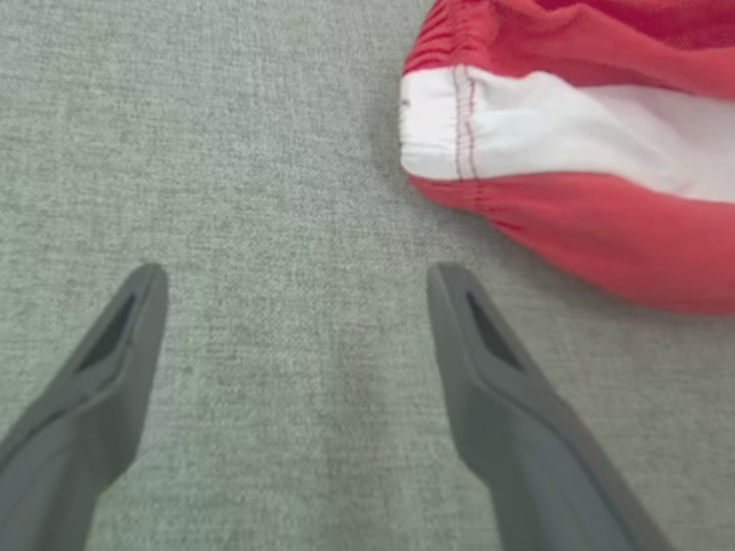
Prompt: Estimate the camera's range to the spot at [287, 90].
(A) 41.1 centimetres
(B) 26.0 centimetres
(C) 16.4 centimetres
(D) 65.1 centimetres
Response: (C) 16.4 centimetres

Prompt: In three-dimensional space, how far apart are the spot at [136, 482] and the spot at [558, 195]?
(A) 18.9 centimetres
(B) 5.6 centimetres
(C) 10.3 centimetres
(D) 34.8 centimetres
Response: (C) 10.3 centimetres

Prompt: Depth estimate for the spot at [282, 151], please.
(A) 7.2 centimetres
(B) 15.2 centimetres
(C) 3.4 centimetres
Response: (B) 15.2 centimetres

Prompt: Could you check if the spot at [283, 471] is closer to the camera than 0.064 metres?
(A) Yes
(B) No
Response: (B) No

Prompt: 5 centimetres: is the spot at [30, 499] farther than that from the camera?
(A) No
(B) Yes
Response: (B) Yes

